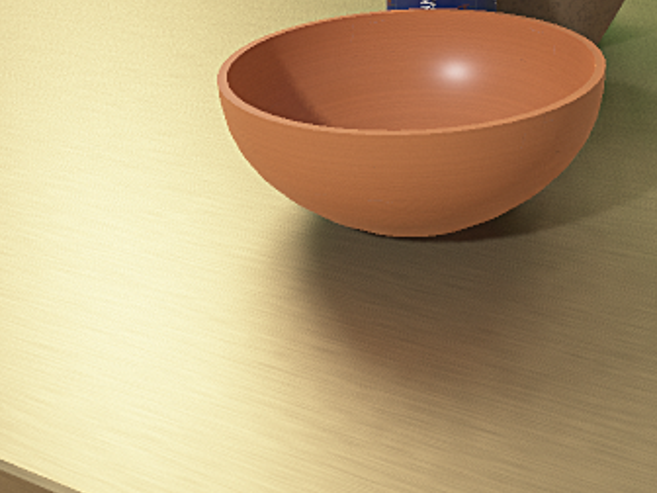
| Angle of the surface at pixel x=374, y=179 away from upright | 15° |
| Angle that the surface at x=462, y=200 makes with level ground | 59° |
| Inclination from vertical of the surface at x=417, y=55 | 19° |
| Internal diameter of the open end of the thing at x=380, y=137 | 0.16 m |
